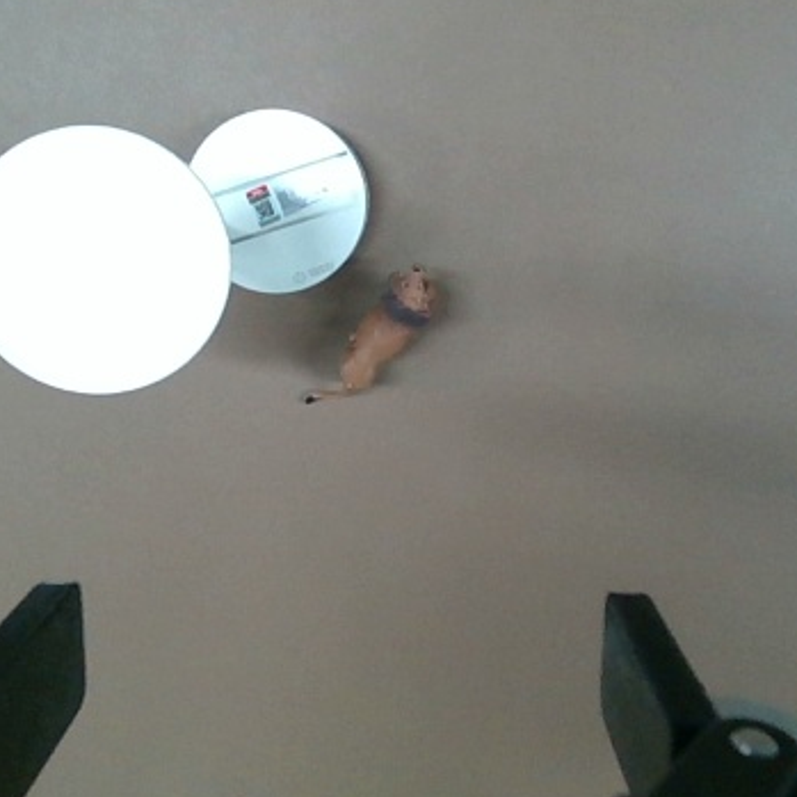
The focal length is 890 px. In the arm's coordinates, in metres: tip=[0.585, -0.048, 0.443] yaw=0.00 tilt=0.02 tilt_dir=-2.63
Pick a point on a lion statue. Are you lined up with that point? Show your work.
Lion statue: at (387, 329)
Going straight down, the gripper lands at: (397, 345)
Gap right in the picture: about -0.007 m
Gap up in the picture: about 0.011 m
Picture right, in the arm's axes = (cos(yaw), sin(yaw)) = (cos(0.00), sin(0.00)) = (1.000, 0.000)
Picture up, in the arm's axes = (-sin(yaw), cos(yaw)) = (0.000, 1.000)
Move = gap right * picture right + gap up * picture up = -0.007 * (1.000, 0.000) + 0.011 * (0.000, 1.000) = (-0.007, 0.011) m
Target = tip + move = (0.585, -0.048) + (-0.007, 0.011) = (0.578, -0.037) m
Distance to move = sqrt((-0.007)^2 + 0.011^2) = 0.013 m
Lined up (within 0.02 m)? 0.013 < 0.02, so yes
